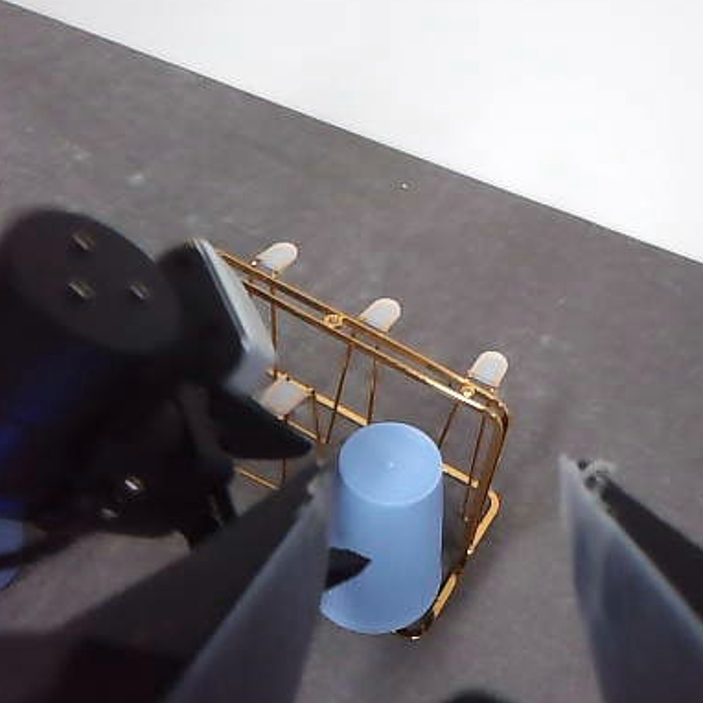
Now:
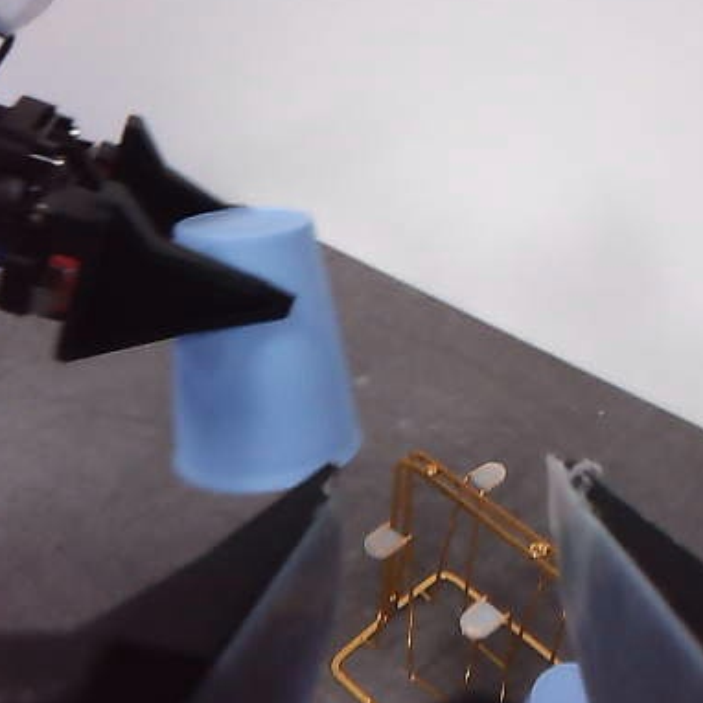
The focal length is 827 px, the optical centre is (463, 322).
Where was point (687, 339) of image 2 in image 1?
[484, 99]
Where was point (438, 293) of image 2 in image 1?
[215, 74]
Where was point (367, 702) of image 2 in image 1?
hidden
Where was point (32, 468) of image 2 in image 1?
out of view
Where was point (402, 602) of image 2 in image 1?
hidden
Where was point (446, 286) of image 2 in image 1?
[222, 64]
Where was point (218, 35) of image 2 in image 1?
out of view
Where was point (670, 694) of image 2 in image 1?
on the gripper
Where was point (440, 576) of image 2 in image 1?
hidden
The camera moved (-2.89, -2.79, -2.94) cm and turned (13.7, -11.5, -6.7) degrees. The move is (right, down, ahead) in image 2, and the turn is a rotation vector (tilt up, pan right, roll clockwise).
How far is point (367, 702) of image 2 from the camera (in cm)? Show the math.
Same point in image 1: hidden, so can't triangulate
Depth by eye ~ 58.1 cm
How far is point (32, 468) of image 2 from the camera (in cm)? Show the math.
Same point in image 1: out of view, so can't triangulate
Depth by eye ~ 71.3 cm
